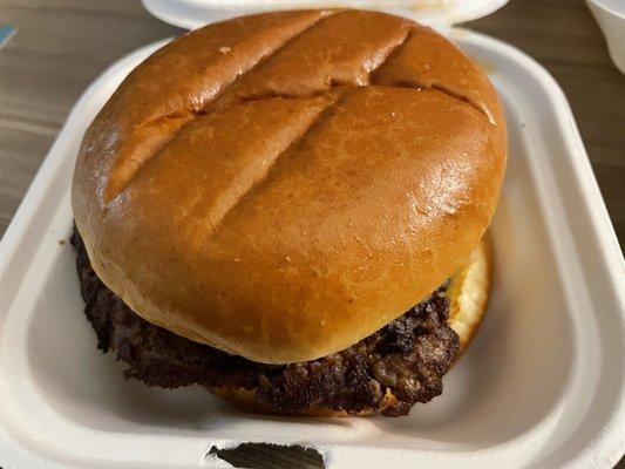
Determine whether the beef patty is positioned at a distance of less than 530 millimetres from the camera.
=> Yes.
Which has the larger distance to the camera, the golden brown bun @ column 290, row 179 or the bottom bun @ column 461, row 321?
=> That would be the bottom bun.
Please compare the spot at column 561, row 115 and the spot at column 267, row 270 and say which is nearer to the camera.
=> The spot at column 267, row 270 is closer to the camera.
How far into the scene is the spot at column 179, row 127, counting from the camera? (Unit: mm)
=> Roughly 265 millimetres.
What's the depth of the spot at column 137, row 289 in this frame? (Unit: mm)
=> Maybe 246 millimetres.
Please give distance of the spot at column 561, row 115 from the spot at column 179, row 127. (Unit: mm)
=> It comes to 122 millimetres.
